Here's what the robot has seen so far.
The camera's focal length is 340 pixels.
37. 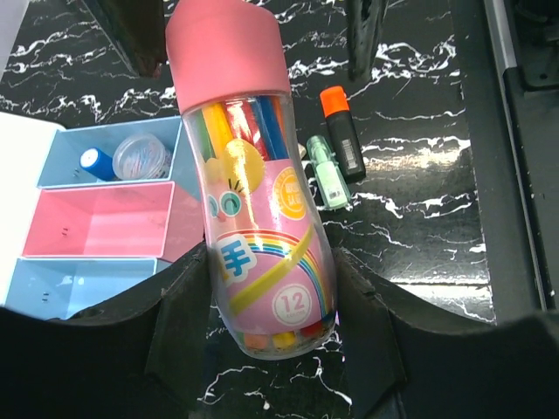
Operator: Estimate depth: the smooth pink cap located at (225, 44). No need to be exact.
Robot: 11 centimetres.
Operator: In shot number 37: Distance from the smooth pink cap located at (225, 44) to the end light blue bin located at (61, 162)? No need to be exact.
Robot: 37 centimetres.
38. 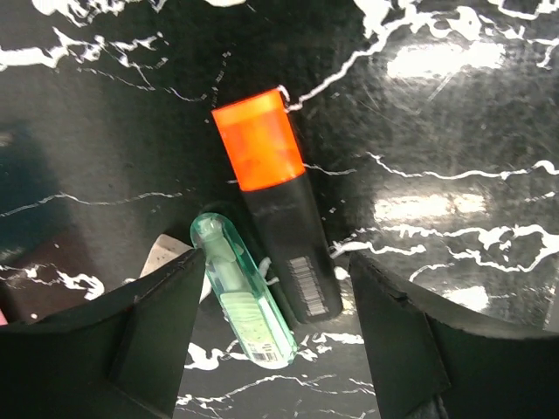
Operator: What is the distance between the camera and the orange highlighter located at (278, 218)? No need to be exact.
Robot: 14 centimetres.
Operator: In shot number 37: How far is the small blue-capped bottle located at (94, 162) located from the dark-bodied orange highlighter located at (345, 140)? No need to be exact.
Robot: 27 centimetres.
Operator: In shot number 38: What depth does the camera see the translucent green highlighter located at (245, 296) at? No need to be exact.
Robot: 15 centimetres.
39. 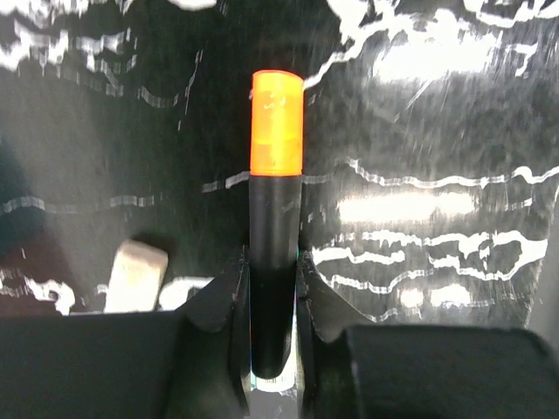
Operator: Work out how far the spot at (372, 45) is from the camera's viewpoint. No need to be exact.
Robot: 12 centimetres.
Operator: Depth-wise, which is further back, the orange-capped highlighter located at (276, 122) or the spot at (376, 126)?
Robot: The spot at (376, 126).
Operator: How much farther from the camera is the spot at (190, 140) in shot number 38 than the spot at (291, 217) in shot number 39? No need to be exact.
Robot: 2 centimetres.
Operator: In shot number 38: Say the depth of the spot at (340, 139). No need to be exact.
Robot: 14 centimetres.
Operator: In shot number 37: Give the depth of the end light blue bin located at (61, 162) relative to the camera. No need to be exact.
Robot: 39 centimetres.
